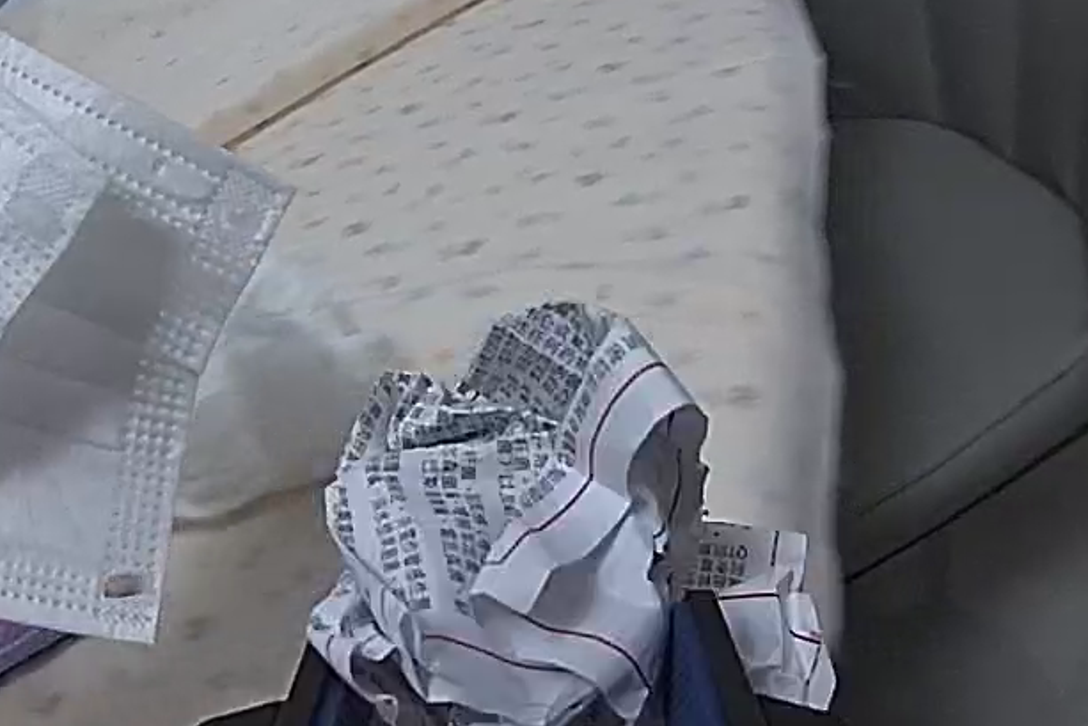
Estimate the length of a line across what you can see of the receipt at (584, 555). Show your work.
Physical span ≈ 4.5 cm
Opposite edges: (374, 709), (704, 469)
Apparent span = √((704 - 374)² + (709 - 469)²) = 408 px
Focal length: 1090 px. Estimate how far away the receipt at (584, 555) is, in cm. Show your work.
Distance = focal length · physical span / apparent span = 1090 · 4.5 / 408 = 12.0 cm
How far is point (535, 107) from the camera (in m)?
0.43
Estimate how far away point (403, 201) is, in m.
0.41
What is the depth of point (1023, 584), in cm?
98.6
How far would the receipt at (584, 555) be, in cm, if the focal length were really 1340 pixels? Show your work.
Distance = focal length · physical span / apparent span = 1340 · 4.5 / 408 = 14.8 cm
